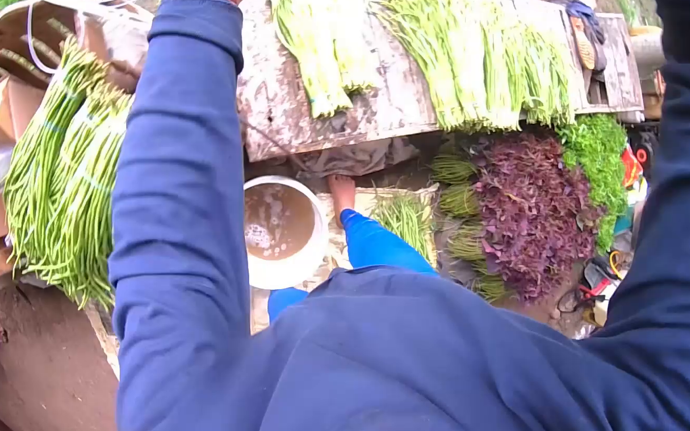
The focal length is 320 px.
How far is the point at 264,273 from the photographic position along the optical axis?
1.09 m

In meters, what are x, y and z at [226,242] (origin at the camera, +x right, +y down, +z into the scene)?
(-0.090, 0.021, 0.233)

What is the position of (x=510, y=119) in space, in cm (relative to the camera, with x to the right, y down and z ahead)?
(54.0, -29.8, 90.3)

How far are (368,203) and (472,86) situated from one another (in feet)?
2.10

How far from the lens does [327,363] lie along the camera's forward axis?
0.682 ft

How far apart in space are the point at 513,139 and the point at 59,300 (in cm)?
210.7

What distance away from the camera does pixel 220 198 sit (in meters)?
0.22

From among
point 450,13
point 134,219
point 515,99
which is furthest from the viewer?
point 515,99

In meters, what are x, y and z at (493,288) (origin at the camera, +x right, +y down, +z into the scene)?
(0.756, 0.374, 1.473)

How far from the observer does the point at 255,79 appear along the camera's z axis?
27.40 inches

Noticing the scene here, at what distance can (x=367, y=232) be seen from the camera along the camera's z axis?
83.9 cm

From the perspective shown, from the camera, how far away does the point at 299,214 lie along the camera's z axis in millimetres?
1092

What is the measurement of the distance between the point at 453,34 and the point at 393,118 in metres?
0.31

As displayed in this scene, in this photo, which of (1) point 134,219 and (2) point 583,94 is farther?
(2) point 583,94

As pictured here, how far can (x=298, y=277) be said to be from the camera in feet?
3.51

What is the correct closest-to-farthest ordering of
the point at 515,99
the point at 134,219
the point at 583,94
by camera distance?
the point at 134,219 → the point at 515,99 → the point at 583,94

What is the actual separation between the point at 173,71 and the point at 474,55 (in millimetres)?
859

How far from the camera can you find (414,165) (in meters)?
1.33

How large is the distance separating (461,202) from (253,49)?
0.98 m

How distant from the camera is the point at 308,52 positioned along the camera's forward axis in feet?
2.33

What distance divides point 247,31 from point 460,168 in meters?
0.94
